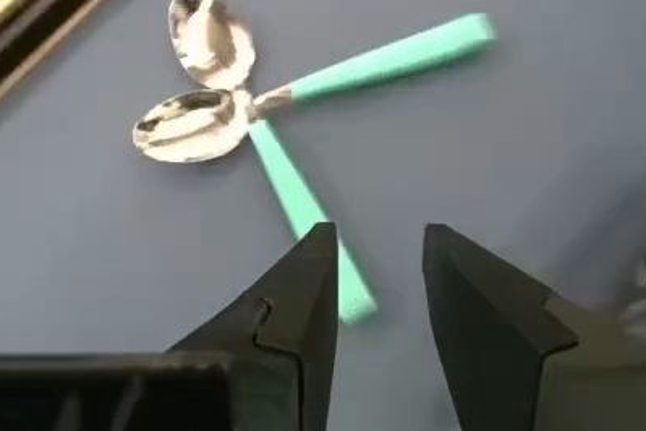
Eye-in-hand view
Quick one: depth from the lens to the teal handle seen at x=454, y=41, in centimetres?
27.7 centimeters.

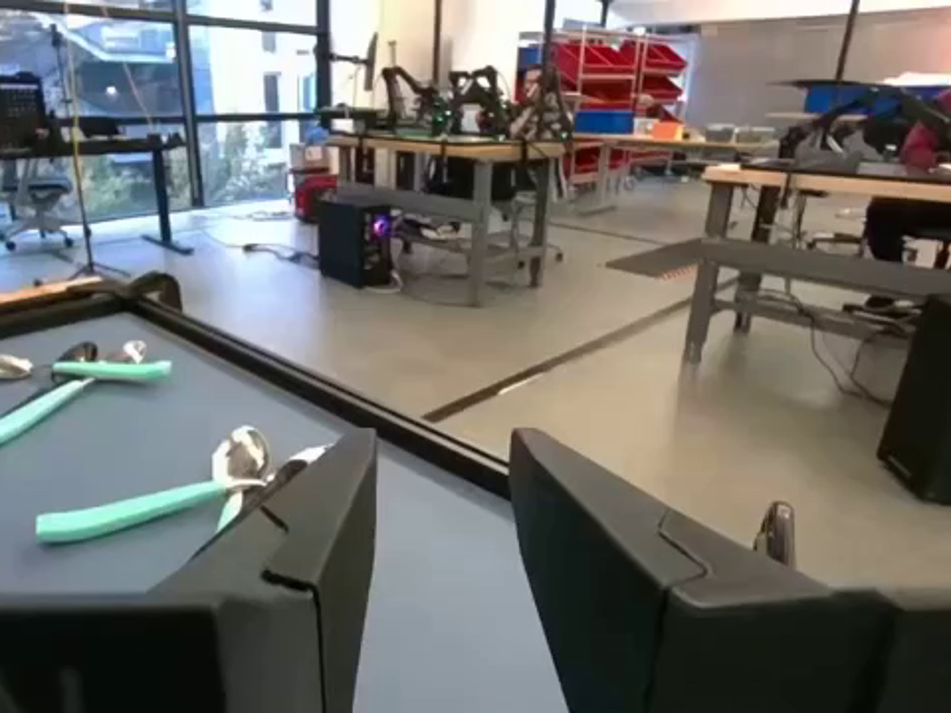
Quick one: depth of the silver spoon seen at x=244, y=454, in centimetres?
44.1 centimeters.

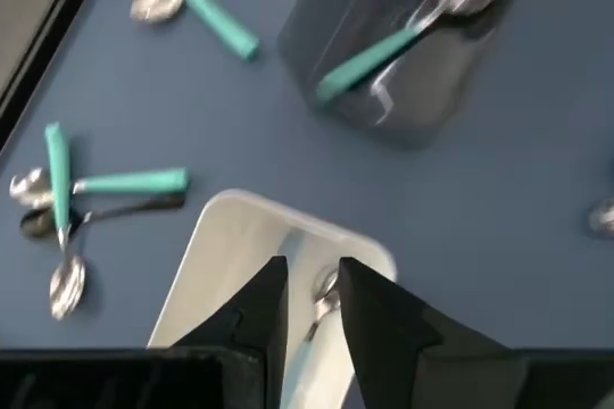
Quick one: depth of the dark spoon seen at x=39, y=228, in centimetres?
36.7 centimeters.

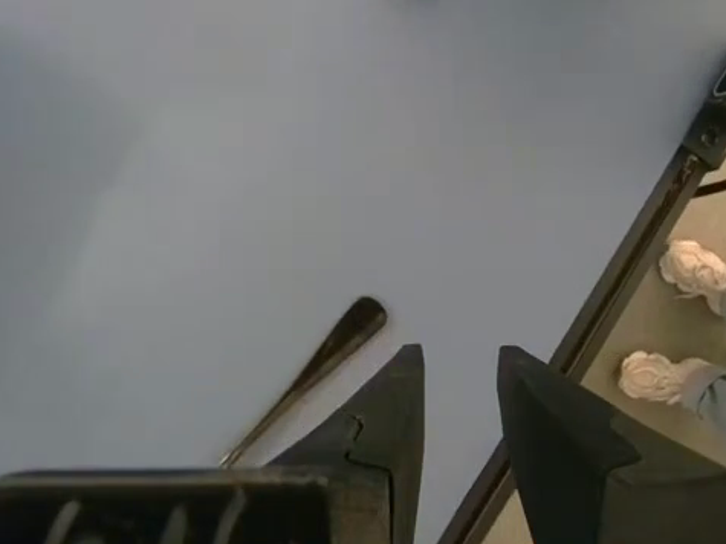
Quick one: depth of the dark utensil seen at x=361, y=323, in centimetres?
22.5 centimeters.

